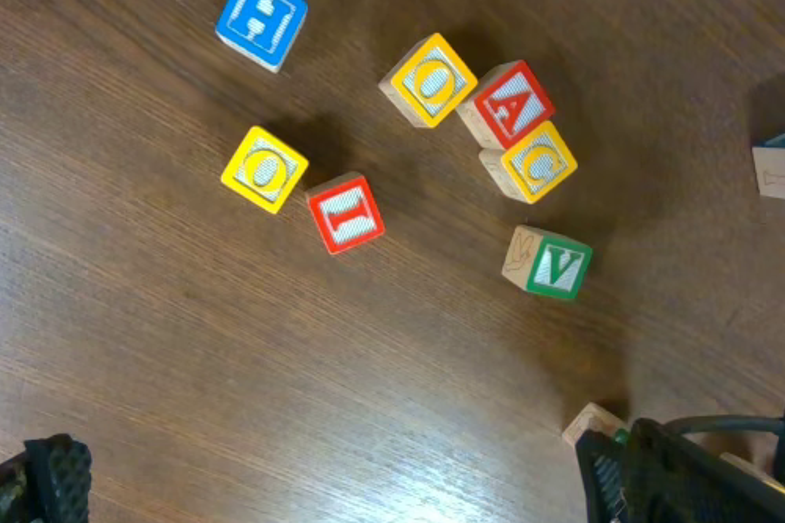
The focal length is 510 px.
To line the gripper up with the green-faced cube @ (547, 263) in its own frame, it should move 0.107 meters right and 0.035 meters down.
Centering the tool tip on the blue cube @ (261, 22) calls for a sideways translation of 0.033 meters left.
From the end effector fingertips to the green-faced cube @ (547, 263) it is 0.204 meters.
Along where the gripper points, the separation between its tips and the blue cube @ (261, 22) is 0.173 meters.
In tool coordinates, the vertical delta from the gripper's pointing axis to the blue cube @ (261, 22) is 0.076 meters up.
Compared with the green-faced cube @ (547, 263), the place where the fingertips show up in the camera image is lower.
